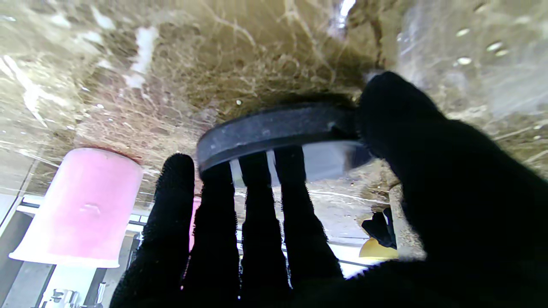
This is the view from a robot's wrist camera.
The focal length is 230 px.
Of the two, the black round lid at column 274, row 128 and the pink cup at column 76, row 205, which one is farther back?
pink cup
what is distance of point column 95, row 263 to the camera
I need it in cm.
15.8
Estimate the true distance between point column 180, row 11 and the black round lid at column 274, row 128. I need it in cm.
4.9
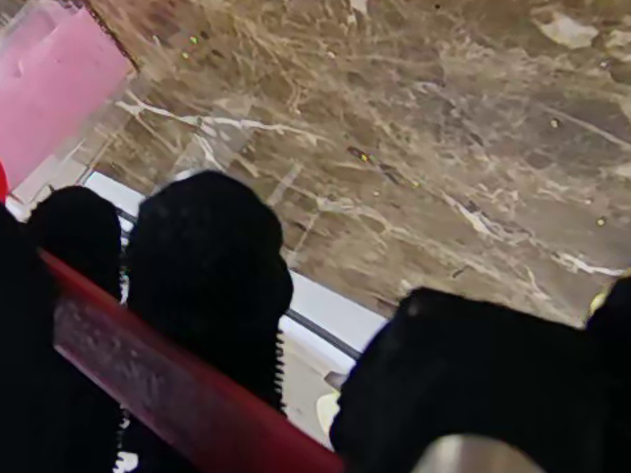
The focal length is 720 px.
Of the two, point column 8, row 99 and point column 150, row 161, which one is farther back?
point column 150, row 161
what is distance of point column 141, row 23 to the camera
I need it in cm.
34.0
Estimate the true distance between point column 150, row 161 and point column 452, row 212. I need it in cm.
25.7
